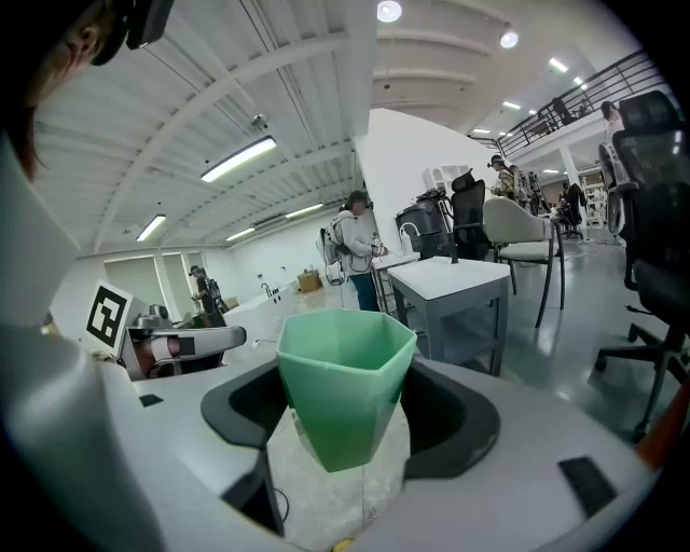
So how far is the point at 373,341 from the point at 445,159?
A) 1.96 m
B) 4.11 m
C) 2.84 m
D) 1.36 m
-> B
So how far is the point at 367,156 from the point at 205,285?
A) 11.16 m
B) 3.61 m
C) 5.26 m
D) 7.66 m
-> B
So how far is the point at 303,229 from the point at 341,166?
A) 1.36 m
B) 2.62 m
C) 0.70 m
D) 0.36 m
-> B
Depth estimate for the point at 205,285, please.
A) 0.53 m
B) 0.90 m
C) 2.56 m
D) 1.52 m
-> C
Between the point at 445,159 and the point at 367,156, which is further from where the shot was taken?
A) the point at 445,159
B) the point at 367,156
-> A
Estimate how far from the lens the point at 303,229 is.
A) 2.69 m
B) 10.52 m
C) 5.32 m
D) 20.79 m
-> C
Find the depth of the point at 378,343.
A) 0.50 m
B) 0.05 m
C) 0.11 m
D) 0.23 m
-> C
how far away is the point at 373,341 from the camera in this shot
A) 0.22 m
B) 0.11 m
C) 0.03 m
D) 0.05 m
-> B
